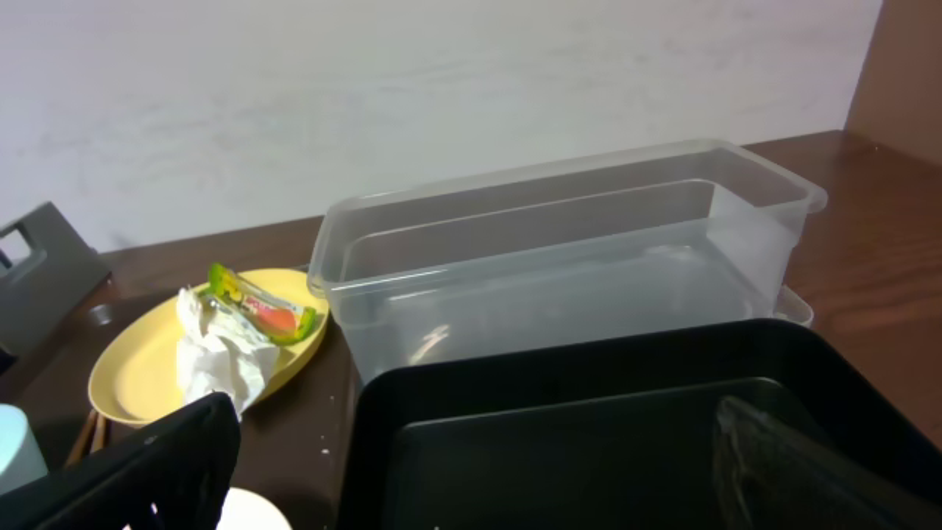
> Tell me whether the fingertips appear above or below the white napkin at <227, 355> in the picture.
In the picture, the fingertips are below the white napkin at <227, 355>.
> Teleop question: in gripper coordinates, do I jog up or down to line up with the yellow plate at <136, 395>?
Move the gripper down.
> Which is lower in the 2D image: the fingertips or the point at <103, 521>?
The point at <103, 521> is lower in the 2D image.
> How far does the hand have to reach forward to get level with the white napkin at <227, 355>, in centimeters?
Looks like 21.8 cm.
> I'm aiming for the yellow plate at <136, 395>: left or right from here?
Should be left.
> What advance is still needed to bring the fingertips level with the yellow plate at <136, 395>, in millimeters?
I'd say 211 mm.
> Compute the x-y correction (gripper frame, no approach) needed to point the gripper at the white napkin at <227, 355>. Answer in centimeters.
Move 17.8 cm left and 13.7 cm down.
